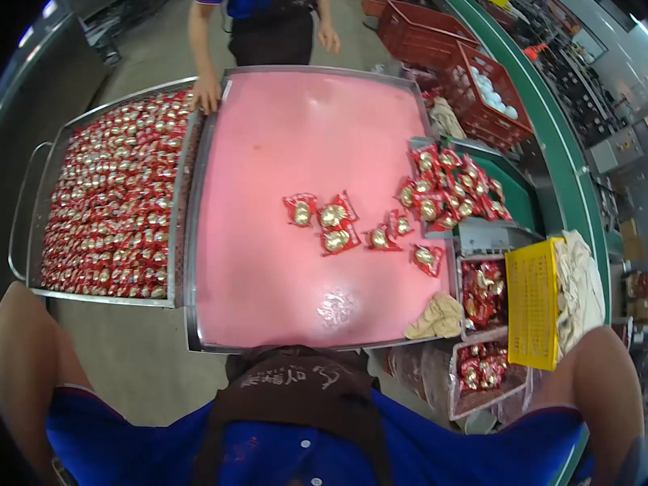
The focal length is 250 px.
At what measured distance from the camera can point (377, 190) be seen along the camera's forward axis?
2.537 ft

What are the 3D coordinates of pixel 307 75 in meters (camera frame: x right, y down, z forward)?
(-0.080, -0.684, 0.853)

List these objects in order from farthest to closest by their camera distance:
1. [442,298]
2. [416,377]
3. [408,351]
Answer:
[408,351], [416,377], [442,298]

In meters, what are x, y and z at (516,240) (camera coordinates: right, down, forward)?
(0.804, -0.015, 0.815)

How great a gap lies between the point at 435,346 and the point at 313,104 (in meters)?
1.008

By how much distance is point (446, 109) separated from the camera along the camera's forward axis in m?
0.738

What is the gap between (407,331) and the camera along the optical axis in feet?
2.223

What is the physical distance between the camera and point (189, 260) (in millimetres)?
647

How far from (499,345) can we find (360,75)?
1.390 m

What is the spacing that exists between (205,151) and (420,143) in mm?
726

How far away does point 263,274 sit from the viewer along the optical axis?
0.672m

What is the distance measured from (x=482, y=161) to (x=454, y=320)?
0.687 m

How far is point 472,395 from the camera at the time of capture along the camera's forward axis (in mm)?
726

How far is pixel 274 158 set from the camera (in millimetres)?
760

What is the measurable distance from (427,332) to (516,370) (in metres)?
0.641

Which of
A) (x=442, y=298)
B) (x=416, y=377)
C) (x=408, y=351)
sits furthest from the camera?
(x=408, y=351)

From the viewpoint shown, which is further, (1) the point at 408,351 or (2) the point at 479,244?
(1) the point at 408,351

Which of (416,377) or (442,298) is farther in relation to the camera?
(416,377)

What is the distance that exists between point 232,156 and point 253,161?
0.078m

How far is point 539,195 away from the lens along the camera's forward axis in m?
0.934

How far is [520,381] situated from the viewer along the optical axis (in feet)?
2.458

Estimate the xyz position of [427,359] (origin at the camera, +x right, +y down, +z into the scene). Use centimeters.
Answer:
(40.3, 45.9, 84.2)
